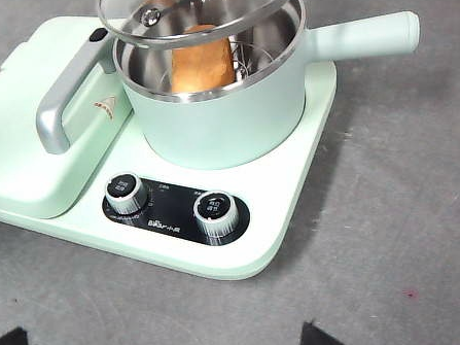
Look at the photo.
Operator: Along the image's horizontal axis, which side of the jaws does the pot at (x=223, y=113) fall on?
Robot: Right
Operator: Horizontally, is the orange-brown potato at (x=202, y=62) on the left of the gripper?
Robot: No
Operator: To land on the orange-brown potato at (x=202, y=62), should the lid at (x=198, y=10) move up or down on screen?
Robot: Down
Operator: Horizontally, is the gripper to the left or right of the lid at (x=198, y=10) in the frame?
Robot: Left
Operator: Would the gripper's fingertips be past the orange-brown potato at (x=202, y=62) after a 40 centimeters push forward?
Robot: Yes
